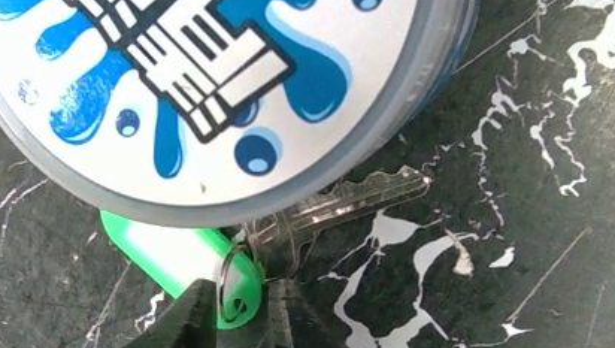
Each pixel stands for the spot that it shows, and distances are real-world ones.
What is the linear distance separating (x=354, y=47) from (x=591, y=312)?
0.096 m

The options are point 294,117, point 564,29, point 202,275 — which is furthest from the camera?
point 202,275

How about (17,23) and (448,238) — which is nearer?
(17,23)

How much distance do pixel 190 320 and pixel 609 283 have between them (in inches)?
3.35

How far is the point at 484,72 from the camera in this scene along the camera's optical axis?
133 millimetres

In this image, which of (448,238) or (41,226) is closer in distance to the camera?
(448,238)

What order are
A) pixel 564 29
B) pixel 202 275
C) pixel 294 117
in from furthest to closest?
pixel 202 275
pixel 564 29
pixel 294 117

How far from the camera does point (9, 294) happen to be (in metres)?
0.178

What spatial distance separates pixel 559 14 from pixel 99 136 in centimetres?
9.1

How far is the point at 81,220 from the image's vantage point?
166mm

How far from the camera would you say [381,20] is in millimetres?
68

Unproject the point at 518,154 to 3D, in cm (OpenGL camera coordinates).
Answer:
(4.3, 0.4, -13.4)

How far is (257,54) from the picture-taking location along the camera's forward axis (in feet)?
0.237

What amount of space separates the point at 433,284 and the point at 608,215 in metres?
0.038

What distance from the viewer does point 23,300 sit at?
0.579ft

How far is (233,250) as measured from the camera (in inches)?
5.95

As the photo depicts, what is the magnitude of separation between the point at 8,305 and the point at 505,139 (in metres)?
0.140

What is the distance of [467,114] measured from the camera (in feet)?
0.443

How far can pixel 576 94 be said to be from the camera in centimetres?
12.9

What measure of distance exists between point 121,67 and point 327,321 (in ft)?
0.305

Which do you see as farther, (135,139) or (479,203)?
(479,203)

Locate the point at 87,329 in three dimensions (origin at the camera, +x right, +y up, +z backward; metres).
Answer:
(-0.061, -0.043, -0.172)

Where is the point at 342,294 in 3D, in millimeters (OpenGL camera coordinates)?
(8, -28, -150)
